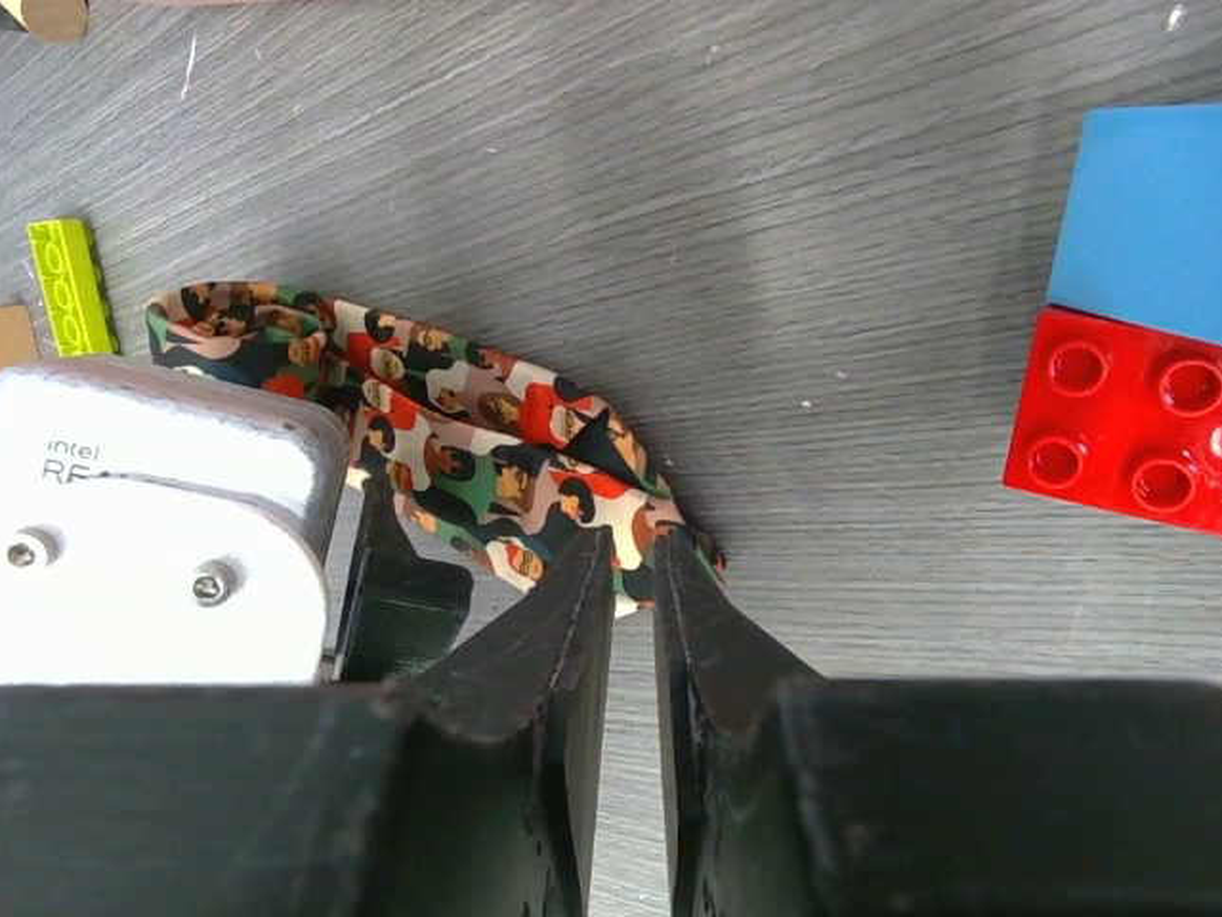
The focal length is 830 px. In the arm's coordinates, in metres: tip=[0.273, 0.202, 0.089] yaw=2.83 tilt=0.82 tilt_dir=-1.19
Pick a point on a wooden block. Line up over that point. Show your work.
Wooden block: pixel (0, 335)
Going straight down, the gripper lands at: (801, 459)
Offset right in the image ≈ -0.423 m
Offset up in the image ≈ 0.001 m
Image right, in the arm's axes = (cos(yaw), sin(yaw)) = (cos(2.83), sin(2.83)) = (-0.952, 0.307)
Image up, in the arm's axes = (-sin(yaw), cos(yaw)) = (-0.307, -0.952)
Move = offset right × image right + offset up × image up = -0.423 × (-0.952, 0.307) + 0.001 × (-0.307, -0.952) = (0.402, -0.131) m
Target = tip + move = (0.273, 0.202) + (0.402, -0.131) = (0.675, 0.071) m
Length of the move = √(0.402² + (-0.131)²) = 0.423 m
Lined up already (within 0.02 m)? 0.423 ≥ 0.02, so no
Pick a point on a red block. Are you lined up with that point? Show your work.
Red block: pixel (1194, 434)
Going straight down, the gripper lands at: (801, 459)
Offset right in the image ≈ 0.082 m
Offset up in the image ≈ 0.027 m
Image right, in the arm's axes = (cos(yaw), sin(yaw)) = (cos(2.83), sin(2.83)) = (-0.952, 0.307)
Image up, in the arm's axes = (-sin(yaw), cos(yaw)) = (-0.307, -0.952)
Move = offset right × image right + offset up × image up = 0.082 × (-0.952, 0.307) + 0.027 × (-0.307, -0.952) = (-0.086, -0.001) m
Target = tip + move = (0.273, 0.202) + (-0.086, -0.001) = (0.187, 0.201) m
Length of the move = √((-0.086)² + (-0.001)²) = 0.086 m
Lined up (within 0.02 m)? 0.086 ≥ 0.02, so no
